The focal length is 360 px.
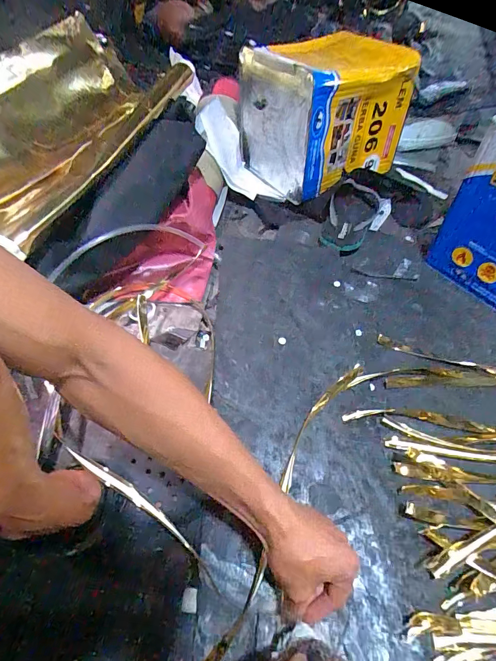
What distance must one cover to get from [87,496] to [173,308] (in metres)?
0.33

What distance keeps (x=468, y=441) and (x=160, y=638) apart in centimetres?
45.5

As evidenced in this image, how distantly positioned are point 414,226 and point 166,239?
1.692ft

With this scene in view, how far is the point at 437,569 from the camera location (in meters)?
0.41

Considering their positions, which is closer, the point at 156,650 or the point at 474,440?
the point at 156,650

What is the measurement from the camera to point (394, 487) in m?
0.47

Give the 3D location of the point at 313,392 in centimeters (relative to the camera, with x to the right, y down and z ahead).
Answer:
(9.7, 9.2, 53.9)

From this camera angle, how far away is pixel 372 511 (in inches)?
17.73

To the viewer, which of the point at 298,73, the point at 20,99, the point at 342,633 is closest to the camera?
the point at 342,633

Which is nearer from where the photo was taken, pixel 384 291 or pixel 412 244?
pixel 384 291

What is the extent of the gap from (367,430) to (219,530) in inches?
9.35

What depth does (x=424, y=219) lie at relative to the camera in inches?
30.65

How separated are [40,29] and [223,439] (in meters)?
0.89

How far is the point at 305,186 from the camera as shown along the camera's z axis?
2.483 feet

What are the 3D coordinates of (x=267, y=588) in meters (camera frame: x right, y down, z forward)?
(0.023, 0.296, 0.418)

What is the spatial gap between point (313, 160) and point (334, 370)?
17.34 inches

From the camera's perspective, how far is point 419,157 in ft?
3.11

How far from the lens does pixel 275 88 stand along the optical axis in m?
0.68

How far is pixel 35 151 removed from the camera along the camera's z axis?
2.342 ft

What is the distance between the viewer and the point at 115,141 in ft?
2.53

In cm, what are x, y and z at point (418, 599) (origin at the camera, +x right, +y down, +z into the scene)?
(18.7, 29.6, 40.1)

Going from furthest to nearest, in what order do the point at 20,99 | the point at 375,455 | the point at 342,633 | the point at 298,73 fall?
the point at 20,99, the point at 298,73, the point at 375,455, the point at 342,633

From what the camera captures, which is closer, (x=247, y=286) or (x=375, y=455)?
(x=375, y=455)
